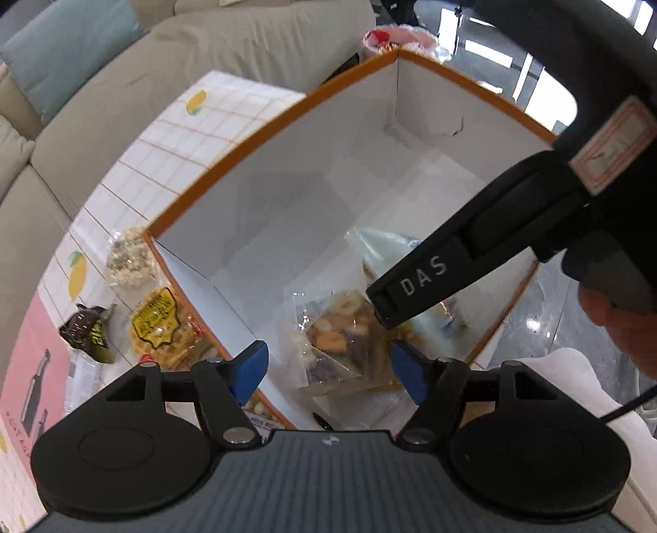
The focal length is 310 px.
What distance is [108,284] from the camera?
321 mm

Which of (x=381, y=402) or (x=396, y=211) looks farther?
(x=396, y=211)

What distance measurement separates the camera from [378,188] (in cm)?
31.7

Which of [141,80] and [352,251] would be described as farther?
[141,80]

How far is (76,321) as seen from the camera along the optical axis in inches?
10.83

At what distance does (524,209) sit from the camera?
8.3cm

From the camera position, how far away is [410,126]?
33.3 cm

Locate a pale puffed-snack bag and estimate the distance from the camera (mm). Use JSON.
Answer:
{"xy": [132, 258], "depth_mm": 299}

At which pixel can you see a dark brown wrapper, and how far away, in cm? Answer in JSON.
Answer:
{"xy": [88, 331], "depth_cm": 27.2}

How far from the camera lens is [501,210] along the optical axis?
0.288ft

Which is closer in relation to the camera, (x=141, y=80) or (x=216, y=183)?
(x=216, y=183)

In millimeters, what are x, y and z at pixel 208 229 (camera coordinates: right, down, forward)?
(-105, -39, 248)

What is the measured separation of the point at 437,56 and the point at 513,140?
64.8 cm

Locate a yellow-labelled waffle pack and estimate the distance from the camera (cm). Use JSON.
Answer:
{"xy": [159, 328], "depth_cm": 26.0}

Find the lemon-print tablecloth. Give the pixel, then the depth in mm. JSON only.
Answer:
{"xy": [173, 136], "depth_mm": 400}

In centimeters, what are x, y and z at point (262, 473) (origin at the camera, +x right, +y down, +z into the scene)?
(-1.3, 3.8, 4.9)

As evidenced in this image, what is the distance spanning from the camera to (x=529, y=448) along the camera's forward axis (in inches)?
1.86

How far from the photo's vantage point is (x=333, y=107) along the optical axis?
0.25 metres

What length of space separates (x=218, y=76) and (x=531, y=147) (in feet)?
1.71

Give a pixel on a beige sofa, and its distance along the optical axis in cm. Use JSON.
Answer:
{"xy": [102, 102], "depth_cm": 48.1}

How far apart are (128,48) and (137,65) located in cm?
24.2

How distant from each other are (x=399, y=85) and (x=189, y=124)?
1.052 feet
